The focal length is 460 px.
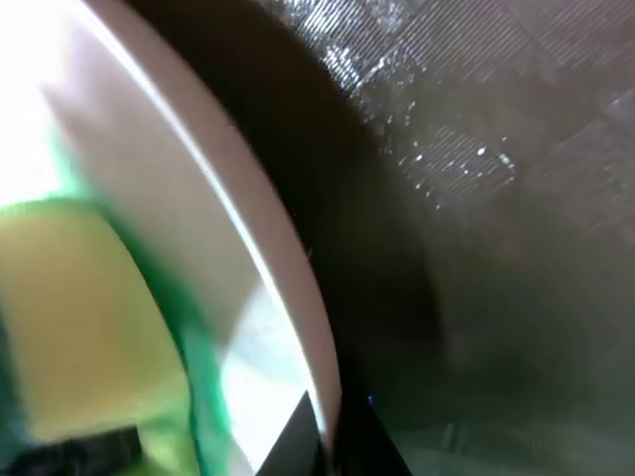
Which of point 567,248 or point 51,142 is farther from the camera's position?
point 51,142

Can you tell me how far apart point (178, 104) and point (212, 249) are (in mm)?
32

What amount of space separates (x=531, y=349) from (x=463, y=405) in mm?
19

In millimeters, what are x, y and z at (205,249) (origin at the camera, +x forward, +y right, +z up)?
(97, -23, -3)

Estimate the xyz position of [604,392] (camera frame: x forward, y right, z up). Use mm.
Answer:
(69, 46, -25)

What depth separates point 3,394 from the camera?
8.7cm

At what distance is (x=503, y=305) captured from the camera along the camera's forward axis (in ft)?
0.237

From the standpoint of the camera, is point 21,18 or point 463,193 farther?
point 21,18

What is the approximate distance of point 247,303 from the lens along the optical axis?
0.097 m

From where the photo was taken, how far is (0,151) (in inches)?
4.86

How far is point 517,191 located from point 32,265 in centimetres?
9.1

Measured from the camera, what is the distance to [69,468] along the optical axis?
112 millimetres

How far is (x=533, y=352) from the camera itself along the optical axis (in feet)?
0.239

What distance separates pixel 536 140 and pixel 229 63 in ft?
0.173

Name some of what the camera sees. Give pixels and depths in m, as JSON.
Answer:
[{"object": "wet tray", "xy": [564, 202], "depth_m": 0.062}, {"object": "sponge", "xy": [60, 328], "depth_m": 0.092}]

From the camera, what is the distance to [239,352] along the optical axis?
10.6cm

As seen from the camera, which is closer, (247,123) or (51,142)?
(247,123)

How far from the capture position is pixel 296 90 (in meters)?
0.076
